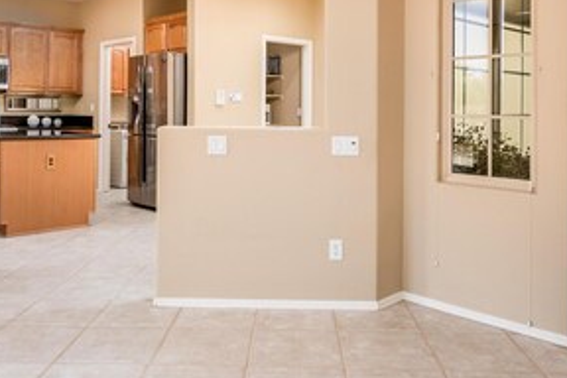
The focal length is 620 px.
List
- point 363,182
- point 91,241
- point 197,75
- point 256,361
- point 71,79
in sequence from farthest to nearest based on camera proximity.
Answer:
point 71,79 > point 197,75 > point 91,241 > point 363,182 > point 256,361

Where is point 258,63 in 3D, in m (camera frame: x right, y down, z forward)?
(-0.30, -1.51, 7.40)

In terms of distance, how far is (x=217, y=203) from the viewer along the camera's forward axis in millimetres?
3653

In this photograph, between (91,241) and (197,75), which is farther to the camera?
(197,75)

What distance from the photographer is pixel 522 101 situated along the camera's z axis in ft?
10.8

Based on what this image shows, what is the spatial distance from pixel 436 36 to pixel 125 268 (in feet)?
8.85

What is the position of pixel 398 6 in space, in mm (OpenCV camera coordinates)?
(681, -1085, 3647)

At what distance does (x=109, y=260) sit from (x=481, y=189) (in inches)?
111

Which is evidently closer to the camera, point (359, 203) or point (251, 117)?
point (359, 203)

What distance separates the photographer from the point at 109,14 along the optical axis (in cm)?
798

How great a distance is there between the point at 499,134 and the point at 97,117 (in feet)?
20.5

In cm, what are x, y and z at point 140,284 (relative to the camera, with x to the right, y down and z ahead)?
(-95, 62, 415)

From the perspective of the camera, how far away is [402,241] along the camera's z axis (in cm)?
381

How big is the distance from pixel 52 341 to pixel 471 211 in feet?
7.55

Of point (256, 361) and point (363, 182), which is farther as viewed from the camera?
point (363, 182)

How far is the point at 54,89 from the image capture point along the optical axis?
26.8 feet

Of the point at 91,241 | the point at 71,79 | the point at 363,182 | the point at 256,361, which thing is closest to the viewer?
the point at 256,361

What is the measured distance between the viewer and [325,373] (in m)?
2.76

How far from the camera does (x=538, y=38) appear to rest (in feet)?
10.4

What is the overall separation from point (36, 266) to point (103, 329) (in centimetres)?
159

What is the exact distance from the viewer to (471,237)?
350cm

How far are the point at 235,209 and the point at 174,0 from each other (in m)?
4.95

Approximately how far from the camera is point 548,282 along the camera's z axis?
3206 millimetres
